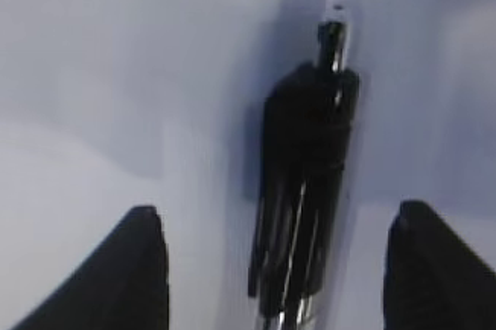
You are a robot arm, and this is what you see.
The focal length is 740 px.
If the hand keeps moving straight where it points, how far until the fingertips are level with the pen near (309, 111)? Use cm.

~1.4 centimeters

